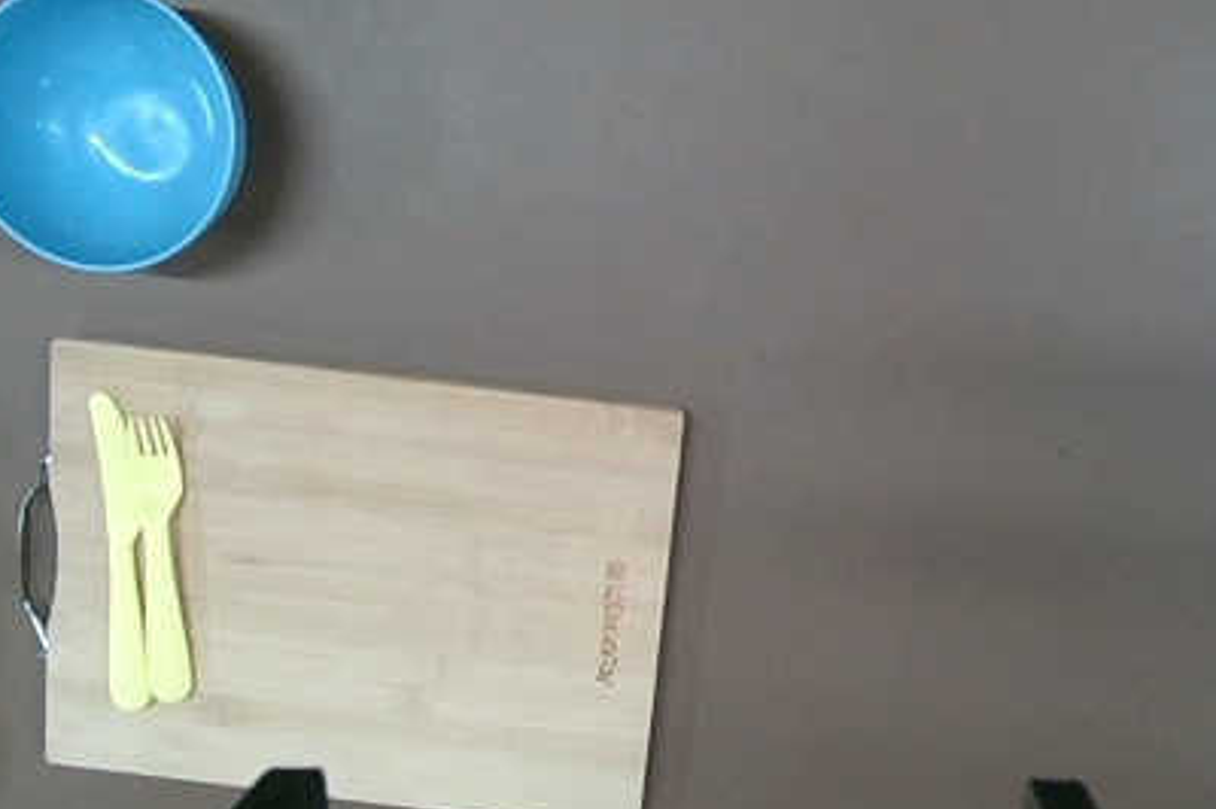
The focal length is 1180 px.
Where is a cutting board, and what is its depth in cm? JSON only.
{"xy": [381, 585], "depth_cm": 62.7}
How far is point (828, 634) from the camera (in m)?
0.644
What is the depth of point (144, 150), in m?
0.589
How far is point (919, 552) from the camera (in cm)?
63.7
